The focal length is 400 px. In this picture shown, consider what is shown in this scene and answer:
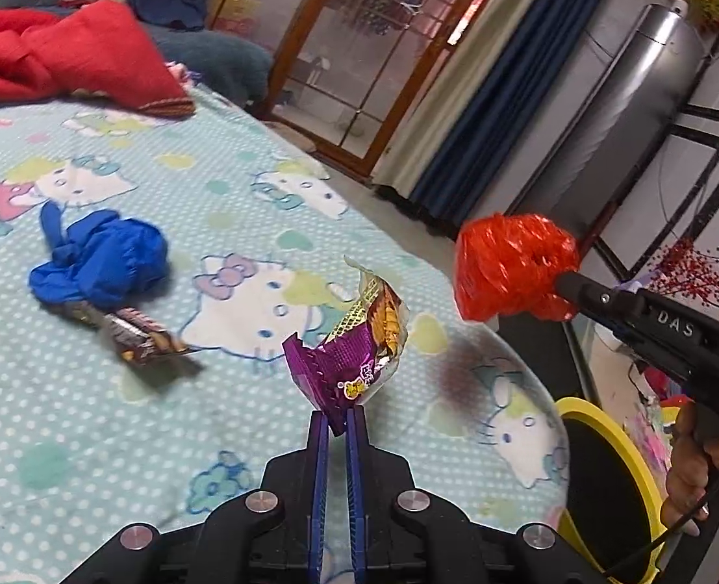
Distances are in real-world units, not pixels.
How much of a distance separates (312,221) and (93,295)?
207mm

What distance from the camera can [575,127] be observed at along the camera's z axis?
1.532 m

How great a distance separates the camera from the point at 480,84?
5.556ft

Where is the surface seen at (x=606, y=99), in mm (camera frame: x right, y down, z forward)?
(1115, -890, 1397)

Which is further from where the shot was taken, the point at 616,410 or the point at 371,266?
the point at 616,410

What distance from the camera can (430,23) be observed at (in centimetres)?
191.5

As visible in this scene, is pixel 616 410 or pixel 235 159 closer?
pixel 235 159

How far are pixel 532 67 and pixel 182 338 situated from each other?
6.753 ft

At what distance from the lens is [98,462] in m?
0.110

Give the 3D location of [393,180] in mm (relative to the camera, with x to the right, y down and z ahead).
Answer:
(187, -607, 2112)

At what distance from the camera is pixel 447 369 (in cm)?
25.9

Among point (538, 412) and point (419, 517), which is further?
point (538, 412)

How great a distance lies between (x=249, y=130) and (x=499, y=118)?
67.21 inches

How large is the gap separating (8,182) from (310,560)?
286 mm

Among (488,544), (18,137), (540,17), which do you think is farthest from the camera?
(540,17)

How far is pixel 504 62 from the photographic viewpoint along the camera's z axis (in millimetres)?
1614

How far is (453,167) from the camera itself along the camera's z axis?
6.363 feet

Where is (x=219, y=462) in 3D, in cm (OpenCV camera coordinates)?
(-5.3, 6.5, 13.6)

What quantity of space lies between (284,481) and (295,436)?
8.7 centimetres

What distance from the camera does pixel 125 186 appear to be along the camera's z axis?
0.241 m

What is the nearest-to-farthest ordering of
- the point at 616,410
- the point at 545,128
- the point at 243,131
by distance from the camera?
1. the point at 243,131
2. the point at 616,410
3. the point at 545,128

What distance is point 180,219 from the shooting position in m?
0.243

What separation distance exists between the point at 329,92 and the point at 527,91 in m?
1.165
